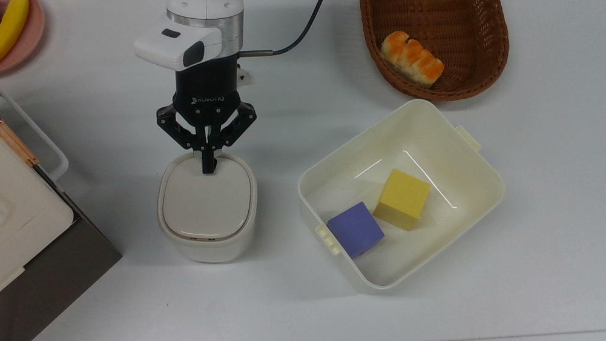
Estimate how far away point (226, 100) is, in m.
0.674
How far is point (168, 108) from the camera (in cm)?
67.3
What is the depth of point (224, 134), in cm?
71.3
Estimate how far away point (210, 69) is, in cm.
61.9
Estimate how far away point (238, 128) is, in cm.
69.6
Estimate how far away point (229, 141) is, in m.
0.703
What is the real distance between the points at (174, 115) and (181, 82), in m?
0.056
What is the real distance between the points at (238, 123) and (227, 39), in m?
0.133
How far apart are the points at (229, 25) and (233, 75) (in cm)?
7.1
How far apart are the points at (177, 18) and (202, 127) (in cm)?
15.0
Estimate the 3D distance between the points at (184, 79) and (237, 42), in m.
0.076
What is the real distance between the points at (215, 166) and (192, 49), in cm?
20.6
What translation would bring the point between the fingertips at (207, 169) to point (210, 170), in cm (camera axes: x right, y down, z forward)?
0.6, 0.0, -1.2
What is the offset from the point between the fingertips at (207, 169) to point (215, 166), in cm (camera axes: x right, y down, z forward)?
1.2, -0.5, -0.8
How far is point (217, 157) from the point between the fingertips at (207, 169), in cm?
2.7
